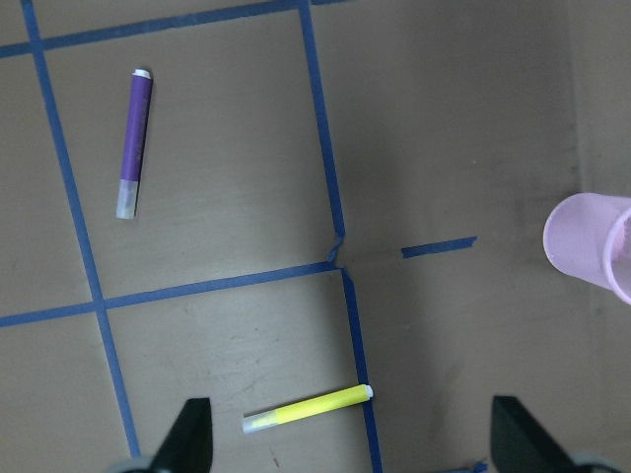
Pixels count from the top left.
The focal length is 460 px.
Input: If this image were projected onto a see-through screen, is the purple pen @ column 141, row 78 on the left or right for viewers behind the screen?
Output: Right.
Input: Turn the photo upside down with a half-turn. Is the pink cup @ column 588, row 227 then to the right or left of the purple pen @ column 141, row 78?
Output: Left.
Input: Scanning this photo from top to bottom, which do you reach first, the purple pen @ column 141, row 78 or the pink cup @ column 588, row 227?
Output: The purple pen.
